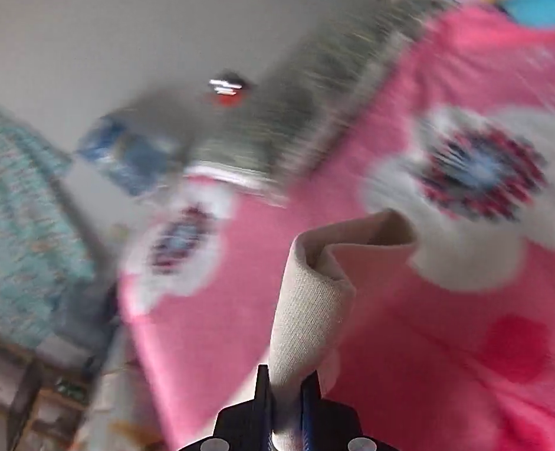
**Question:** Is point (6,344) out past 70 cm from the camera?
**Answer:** Yes

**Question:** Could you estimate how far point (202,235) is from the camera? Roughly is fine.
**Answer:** 51 cm

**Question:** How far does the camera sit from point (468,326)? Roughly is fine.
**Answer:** 21 cm

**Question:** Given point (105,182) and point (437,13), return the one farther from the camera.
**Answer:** Point (105,182)

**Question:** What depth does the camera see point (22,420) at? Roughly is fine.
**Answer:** 101 cm

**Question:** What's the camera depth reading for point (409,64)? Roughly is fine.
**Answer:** 49 cm

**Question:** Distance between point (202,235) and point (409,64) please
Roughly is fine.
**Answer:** 40 cm

